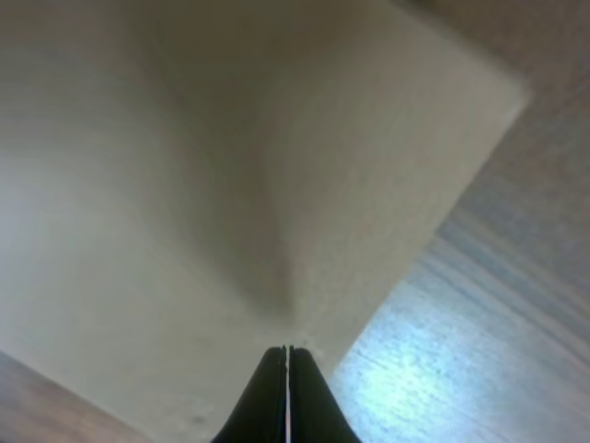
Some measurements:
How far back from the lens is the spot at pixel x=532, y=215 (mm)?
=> About 205 mm
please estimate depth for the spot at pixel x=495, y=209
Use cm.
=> About 21 cm
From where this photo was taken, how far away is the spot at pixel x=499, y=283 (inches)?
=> About 9 in
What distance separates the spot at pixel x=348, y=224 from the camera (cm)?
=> About 22 cm
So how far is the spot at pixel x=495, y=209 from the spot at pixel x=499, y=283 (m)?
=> About 0.04 m
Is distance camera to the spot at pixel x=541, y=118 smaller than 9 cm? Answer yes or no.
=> No
